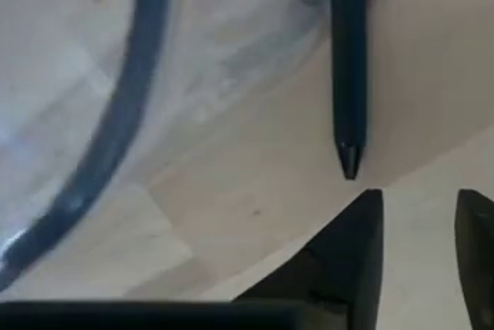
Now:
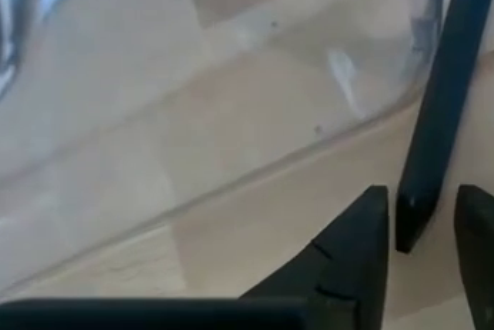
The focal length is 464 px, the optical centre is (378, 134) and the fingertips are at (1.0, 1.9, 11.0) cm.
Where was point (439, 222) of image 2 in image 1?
[372, 146]
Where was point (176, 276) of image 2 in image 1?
[161, 220]
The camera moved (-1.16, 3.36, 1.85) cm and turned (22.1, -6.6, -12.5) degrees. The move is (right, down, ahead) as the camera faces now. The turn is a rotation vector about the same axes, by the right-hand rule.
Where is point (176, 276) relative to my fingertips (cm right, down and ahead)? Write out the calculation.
Same point in image 1: (161, 220)
Lens distortion: small
Without the rotation = (161, 220) rotated by (-22.1, 6.6, 12.5) degrees = (164, 367)
Shift in y = 367 - 276 = 91 px
Pixels from centre = 367 - 134 = 233 px
Depth = (focal length · move down - pixels from centre · move ahead) / shift = (464 · 3.36 - 233 · 1.85) / 91 = (1559.04 - 431.05) / 91 = 1127.99 / 91 = 12.4 cm
Right of the camera = (x - centre x) · depth / focal length = (176 - 378) · 12.4 / 464 = -5.4 cm
Down from the camera = (y - centre y) · depth / focal length = (276 - 134) · 12.4 / 464 = 3.8 cm
From the fingertips = (right, down, depth) - fingertips = (-5.4, 3.8, 12.4) - (1.0, 1.9, 11.0) = (-6.4, 1.9, 1.4) cm
Between the fingers? no
